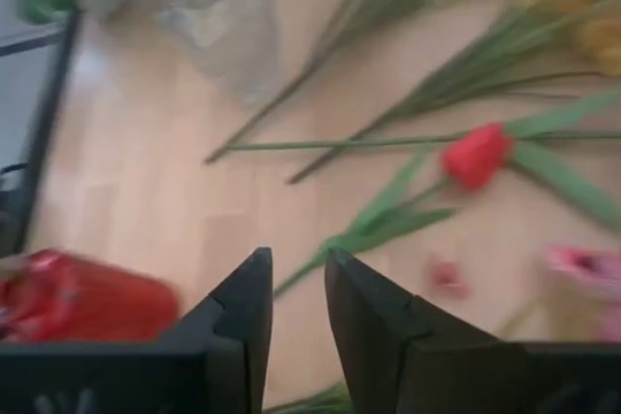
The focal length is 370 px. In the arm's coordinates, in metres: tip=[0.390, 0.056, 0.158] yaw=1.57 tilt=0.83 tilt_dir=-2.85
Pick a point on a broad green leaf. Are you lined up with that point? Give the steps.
Broad green leaf: pixel (535, 160)
Where the gripper would land if it went straight down: (355, 328)
Offset right in the image: about 0.129 m
Offset up in the image: about 0.101 m
Image right, in the arm's axes = (cos(yaw), sin(yaw)) = (cos(1.57), sin(1.57)) = (0.001, 1.000)
Image up, in the arm's axes = (-sin(yaw), cos(yaw)) = (-1.000, 0.001)
Move = offset right * image right + offset up * image up = 0.129 * (0.001, 1.000) + 0.101 * (-1.000, 0.001) = (-0.101, 0.129) m
New position = tip + move = (0.390, 0.056) + (-0.101, 0.129) = (0.289, 0.185) m
Distance to move = sqrt((-0.101)^2 + 0.129^2) = 0.164 m
Lined up (within 0.02 m)? 0.164 >= 0.02, so no
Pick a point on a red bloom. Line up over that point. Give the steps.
Red bloom: pixel (473, 156)
Where the gripper would land if it went straight down: (355, 328)
Offset right in the image: about 0.086 m
Offset up in the image: about 0.096 m
Image right, in the arm's axes = (cos(yaw), sin(yaw)) = (cos(1.57), sin(1.57)) = (0.001, 1.000)
Image up, in the arm's axes = (-sin(yaw), cos(yaw)) = (-1.000, 0.001)
Move = offset right * image right + offset up * image up = 0.086 * (0.001, 1.000) + 0.096 * (-1.000, 0.001) = (-0.096, 0.086) m
New position = tip + move = (0.390, 0.056) + (-0.096, 0.086) = (0.294, 0.142) m
Distance to move = sqrt((-0.096)^2 + 0.086^2) = 0.129 m
Lined up before moving (within 0.02 m)? 0.129 >= 0.02, so no
